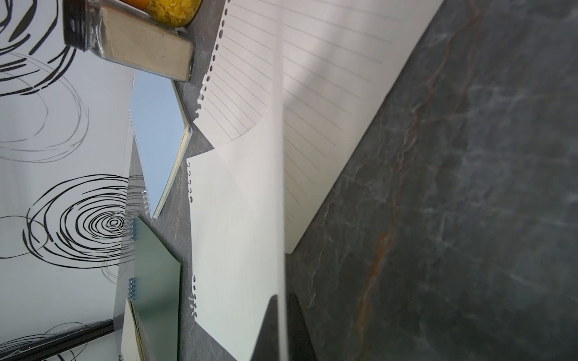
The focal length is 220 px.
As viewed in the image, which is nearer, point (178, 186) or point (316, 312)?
point (316, 312)

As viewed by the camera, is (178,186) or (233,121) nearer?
(233,121)

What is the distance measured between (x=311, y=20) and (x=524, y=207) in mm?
127

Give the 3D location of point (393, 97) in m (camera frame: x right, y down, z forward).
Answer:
(0.046, -0.034, 0.097)

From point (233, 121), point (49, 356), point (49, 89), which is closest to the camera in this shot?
point (233, 121)

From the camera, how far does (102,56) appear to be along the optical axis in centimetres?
19.9

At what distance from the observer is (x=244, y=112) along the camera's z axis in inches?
6.91

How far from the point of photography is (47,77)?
397 millimetres

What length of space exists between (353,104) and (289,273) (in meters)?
0.10

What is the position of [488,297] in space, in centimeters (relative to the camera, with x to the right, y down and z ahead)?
(6.8, 3.7, 7.6)

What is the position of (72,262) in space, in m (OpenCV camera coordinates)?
(-0.621, 0.219, 0.604)

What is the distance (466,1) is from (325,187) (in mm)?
87

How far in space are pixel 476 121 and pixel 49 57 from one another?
621 millimetres

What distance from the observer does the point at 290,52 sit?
13.9 centimetres

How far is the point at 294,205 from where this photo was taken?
138 mm

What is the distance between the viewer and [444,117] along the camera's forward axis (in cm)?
8.4

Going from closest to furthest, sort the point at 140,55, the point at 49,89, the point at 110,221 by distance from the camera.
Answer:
the point at 140,55
the point at 49,89
the point at 110,221

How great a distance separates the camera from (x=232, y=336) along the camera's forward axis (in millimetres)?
191

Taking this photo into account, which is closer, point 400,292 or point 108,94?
point 400,292

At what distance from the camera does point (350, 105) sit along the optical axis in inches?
4.36

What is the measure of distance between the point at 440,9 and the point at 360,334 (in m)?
0.14

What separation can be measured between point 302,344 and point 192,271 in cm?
23.0

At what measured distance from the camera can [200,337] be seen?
0.24 metres
